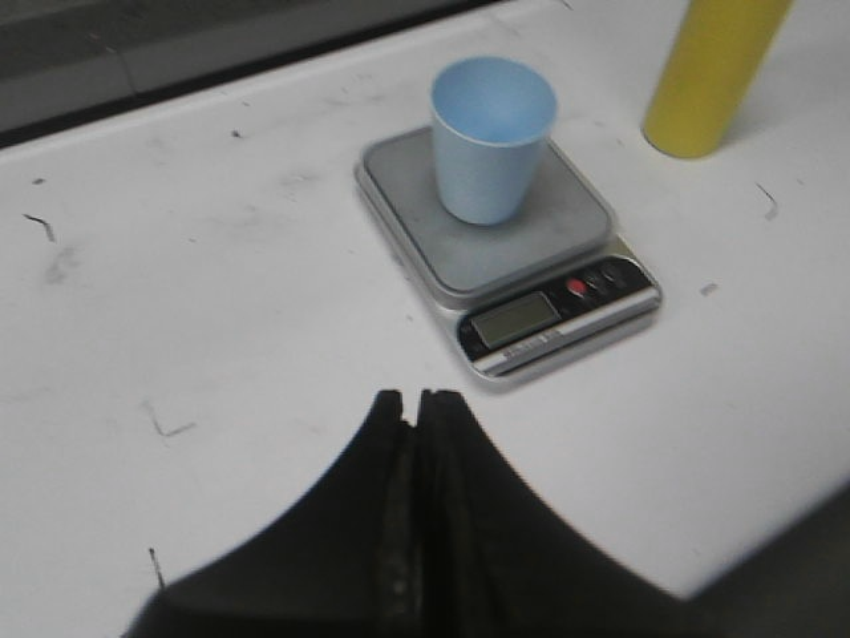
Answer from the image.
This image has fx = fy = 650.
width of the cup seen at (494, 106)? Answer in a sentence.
The estimated width of the cup seen at (494, 106) is 6.7 cm.

